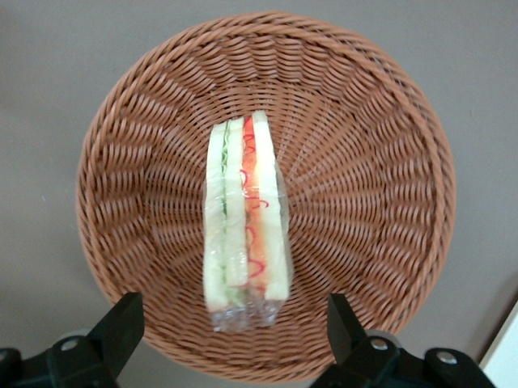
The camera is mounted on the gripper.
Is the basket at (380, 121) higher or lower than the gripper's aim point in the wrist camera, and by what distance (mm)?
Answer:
Up by 98 mm.
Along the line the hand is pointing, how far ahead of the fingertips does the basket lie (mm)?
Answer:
105 mm.
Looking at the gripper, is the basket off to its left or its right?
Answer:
Right.
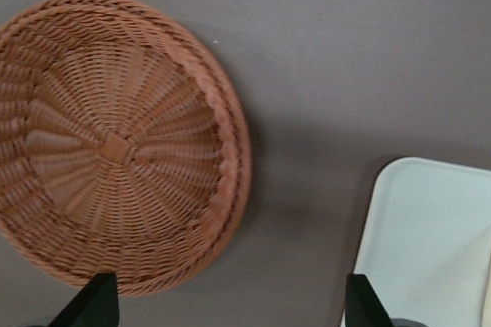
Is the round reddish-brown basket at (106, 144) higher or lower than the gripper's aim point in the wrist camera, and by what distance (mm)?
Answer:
Up by 21 mm.
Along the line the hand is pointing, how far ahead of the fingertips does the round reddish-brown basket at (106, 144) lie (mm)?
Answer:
254 mm.
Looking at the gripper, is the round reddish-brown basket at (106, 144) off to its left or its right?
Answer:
Left.
